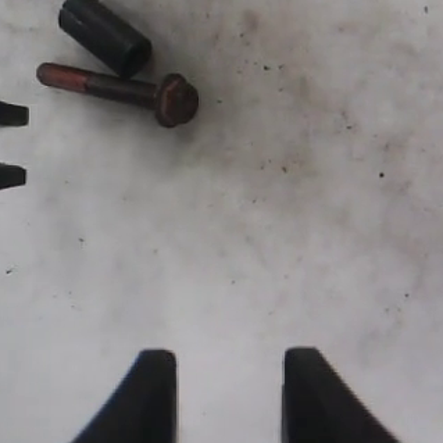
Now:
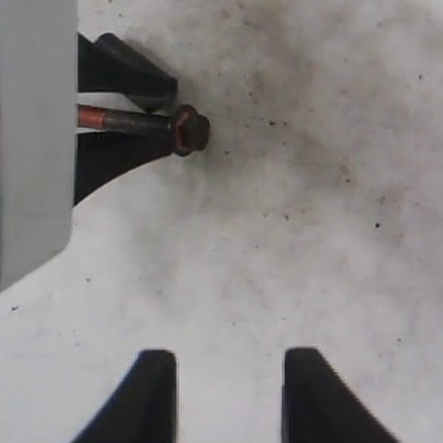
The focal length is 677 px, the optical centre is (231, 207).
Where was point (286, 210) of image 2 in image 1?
[284, 160]
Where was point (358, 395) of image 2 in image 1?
[365, 351]
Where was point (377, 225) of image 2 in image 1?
[381, 174]
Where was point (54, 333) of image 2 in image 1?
[50, 296]
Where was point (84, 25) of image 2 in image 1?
out of view
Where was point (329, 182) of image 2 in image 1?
[329, 129]
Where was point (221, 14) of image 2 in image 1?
out of view
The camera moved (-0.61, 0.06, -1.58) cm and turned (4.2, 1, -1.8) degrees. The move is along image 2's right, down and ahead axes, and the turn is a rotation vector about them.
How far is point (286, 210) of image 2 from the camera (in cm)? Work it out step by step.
Same point in image 1: (284, 160)
Lens distortion: small
With the camera's turn undone = (284, 160) rotated by (-4.2, -1, 1.8) degrees = (273, 211)
Parallax in x = 273 − 286 = -13 px
Pixels from centre = 273 − 231 = 42 px
Depth = (focal length × move right − pixels from centre × move ahead) / parallax = (677 × (-0.61) − 42 × (-1.58)) / (-13) = (-412.97 − (-66.36)) / (-13) = -346.61 / (-13) = 26.7 cm
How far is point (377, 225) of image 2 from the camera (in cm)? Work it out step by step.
Same point in image 1: (381, 174)
Lens distortion: small
With the camera's turn undone = (381, 174) rotated by (-4.2, -1, 1.8) degrees = (369, 228)
Parallax in x = 369 − 377 = -8 px, too small to triangulate
Estimated depth ≈ 25.2 cm
